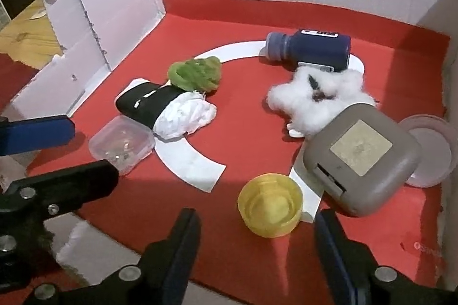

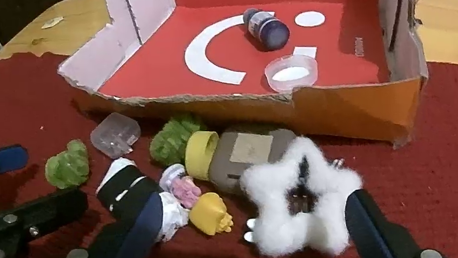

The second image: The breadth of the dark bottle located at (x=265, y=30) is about 1.2 in.
